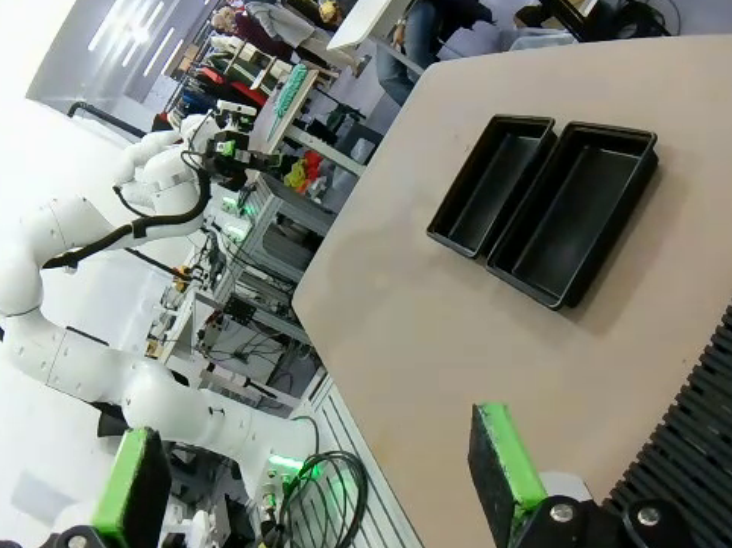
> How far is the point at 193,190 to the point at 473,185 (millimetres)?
575 millimetres
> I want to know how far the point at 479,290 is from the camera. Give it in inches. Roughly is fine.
24 inches
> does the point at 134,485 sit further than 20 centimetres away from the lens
No
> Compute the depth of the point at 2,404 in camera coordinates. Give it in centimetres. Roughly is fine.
320 centimetres
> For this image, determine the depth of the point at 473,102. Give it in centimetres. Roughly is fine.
86 centimetres
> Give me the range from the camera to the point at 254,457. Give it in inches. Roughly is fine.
40 inches
